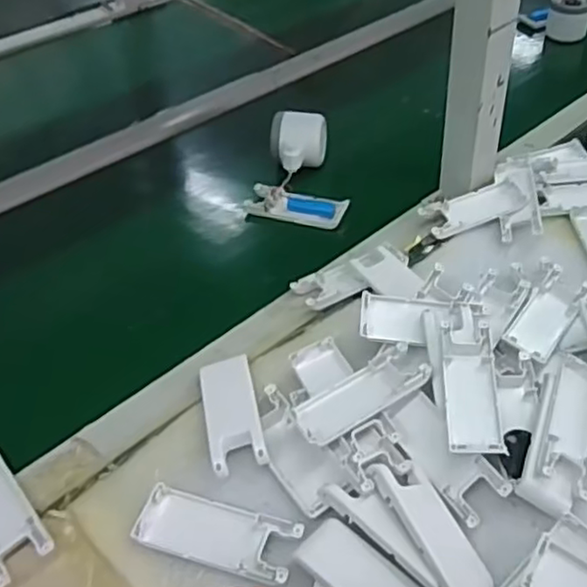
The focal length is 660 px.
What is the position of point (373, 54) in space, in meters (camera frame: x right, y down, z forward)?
(0.112, -0.332, 0.901)

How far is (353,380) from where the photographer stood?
500 mm

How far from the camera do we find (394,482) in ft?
1.455

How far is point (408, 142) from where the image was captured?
77.2 centimetres

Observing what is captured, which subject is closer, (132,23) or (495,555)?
(495,555)

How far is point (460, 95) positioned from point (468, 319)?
216mm

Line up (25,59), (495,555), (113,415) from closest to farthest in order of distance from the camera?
(495,555) < (113,415) < (25,59)

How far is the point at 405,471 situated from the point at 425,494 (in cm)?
2.0

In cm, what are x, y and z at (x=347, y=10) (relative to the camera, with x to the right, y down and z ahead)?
(8.8, -45.2, 104.0)

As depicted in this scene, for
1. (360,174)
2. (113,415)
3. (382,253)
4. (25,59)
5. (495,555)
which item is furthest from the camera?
(25,59)

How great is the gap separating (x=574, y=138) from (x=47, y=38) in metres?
0.778

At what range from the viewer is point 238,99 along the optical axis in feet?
2.775

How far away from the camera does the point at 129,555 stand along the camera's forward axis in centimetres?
44.8

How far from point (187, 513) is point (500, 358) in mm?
262

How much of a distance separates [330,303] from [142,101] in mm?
534

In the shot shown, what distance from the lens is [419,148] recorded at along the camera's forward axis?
76.1 cm

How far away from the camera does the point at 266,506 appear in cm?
46.2

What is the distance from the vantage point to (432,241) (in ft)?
2.052

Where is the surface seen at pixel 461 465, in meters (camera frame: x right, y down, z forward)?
(0.118, 0.120, 0.459)

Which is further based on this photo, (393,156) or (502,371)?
(393,156)

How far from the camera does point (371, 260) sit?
60.6cm

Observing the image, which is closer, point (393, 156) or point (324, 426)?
point (324, 426)

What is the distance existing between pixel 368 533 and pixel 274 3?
0.905 meters
